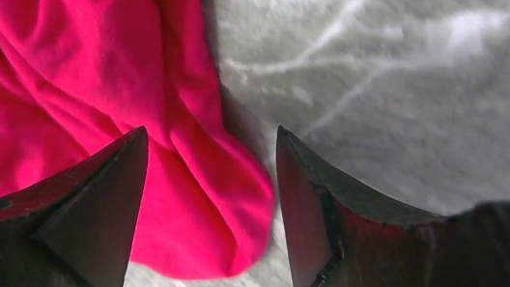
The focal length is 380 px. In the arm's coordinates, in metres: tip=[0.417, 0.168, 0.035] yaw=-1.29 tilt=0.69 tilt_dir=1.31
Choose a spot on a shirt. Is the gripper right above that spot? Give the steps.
Shirt: pixel (197, 199)
Going straight down, the gripper lands at: (239, 113)
Offset right in the picture ≈ -0.012 m
Offset up in the picture ≈ -0.044 m
Picture right, in the arm's axes = (cos(yaw), sin(yaw)) = (cos(-1.29), sin(-1.29)) = (0.277, -0.961)
Picture up, in the arm's axes = (-sin(yaw), cos(yaw)) = (0.961, 0.277)
Move = offset right · picture right + offset up · picture up = -0.012 · (0.277, -0.961) + (-0.044) · (0.961, 0.277) = (-0.046, -0.001) m
Target = tip + move = (0.417, 0.168) + (-0.046, -0.001) = (0.371, 0.167) m
Distance to move = √((-0.046)² + (-0.001)²) = 0.046 m
Lined up (within 0.02 m)? 0.046 ≥ 0.02, so no
